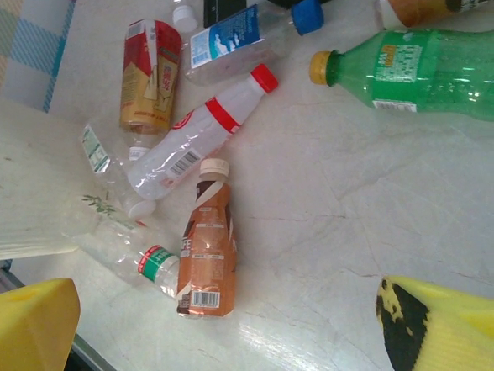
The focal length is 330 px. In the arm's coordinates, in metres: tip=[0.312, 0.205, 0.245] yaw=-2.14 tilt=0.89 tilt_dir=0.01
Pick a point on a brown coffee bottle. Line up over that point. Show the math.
Brown coffee bottle: pixel (208, 252)
Going straight down, the gripper lands at: (378, 265)
Offset right in the picture ≈ -0.145 m
Offset up in the picture ≈ 0.014 m
Picture right, in the arm's axes = (cos(yaw), sin(yaw)) = (cos(-2.14), sin(-2.14)) = (-0.539, -0.842)
Picture up, in the arm's axes = (-sin(yaw), cos(yaw)) = (0.842, -0.539)
Move = offset right · picture right + offset up · picture up = -0.145 · (-0.539, -0.842) + 0.014 · (0.842, -0.539) = (0.090, 0.115) m
Goal = tip + move = (0.312, 0.205) + (0.090, 0.115) = (0.402, 0.320) m
Length of the move = √(0.090² + 0.115²) = 0.146 m
Already lined up (within 0.02 m)? 0.146 ≥ 0.02, so no
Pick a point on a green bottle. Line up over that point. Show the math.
Green bottle: pixel (411, 72)
Going straight down, the gripper lands at: (378, 265)
Offset right in the picture ≈ 0.049 m
Offset up in the picture ≈ 0.136 m
Picture right, in the arm's axes = (cos(yaw), sin(yaw)) = (cos(-2.14), sin(-2.14)) = (-0.539, -0.842)
Picture up, in the arm's axes = (-sin(yaw), cos(yaw)) = (0.842, -0.539)
Move = offset right · picture right + offset up · picture up = 0.049 · (-0.539, -0.842) + 0.136 · (0.842, -0.539) = (0.088, -0.115) m
Goal = tip + move = (0.312, 0.205) + (0.088, -0.115) = (0.400, 0.090) m
Length of the move = √(0.088² + (-0.115)²) = 0.145 m
Already lined up (within 0.02 m)? 0.145 ≥ 0.02, so no
